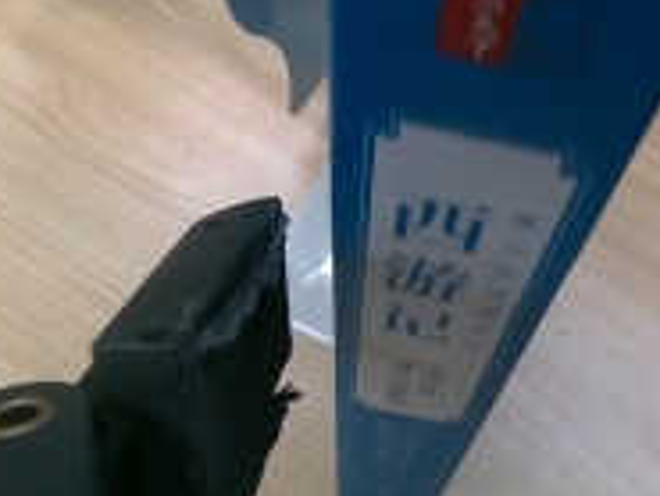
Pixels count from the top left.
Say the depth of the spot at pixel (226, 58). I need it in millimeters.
335 millimeters

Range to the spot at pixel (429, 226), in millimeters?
94 millimeters

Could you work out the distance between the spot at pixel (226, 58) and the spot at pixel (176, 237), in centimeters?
8.7 centimeters

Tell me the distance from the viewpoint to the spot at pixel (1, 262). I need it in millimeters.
292 millimeters

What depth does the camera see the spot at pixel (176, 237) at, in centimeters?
29.6 centimeters

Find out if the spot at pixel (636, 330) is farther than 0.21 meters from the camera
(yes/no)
Yes

